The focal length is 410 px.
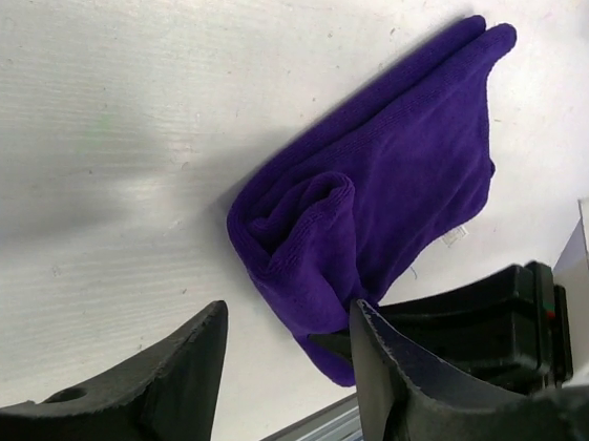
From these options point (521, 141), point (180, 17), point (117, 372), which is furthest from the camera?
point (521, 141)

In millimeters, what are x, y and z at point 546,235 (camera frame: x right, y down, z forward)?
(350, 21, 549)

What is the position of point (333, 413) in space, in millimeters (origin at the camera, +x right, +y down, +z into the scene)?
(37, 183, 378)

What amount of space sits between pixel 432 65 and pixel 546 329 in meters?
0.156

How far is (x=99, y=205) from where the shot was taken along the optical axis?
0.553 feet

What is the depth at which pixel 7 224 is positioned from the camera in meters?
0.151

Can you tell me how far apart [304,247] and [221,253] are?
0.157 ft

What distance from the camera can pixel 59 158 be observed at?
0.153 m

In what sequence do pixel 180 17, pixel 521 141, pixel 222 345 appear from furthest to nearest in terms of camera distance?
pixel 521 141
pixel 180 17
pixel 222 345

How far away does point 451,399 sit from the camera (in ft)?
0.200

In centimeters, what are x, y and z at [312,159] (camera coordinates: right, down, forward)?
(0.9, -3.2, 21.4)

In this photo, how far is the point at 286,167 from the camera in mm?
212

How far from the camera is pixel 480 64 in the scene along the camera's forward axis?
246 millimetres

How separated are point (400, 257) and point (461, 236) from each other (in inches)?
5.02

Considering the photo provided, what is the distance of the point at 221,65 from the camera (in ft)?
0.571

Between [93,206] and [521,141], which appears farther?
[521,141]

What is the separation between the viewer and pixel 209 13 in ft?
0.533

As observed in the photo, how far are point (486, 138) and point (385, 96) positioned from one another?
0.109 metres

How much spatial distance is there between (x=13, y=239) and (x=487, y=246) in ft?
1.387

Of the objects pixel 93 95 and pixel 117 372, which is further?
pixel 93 95

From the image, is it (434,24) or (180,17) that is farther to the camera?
(434,24)

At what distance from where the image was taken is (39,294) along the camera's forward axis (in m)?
0.169

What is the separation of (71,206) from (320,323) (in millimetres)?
135
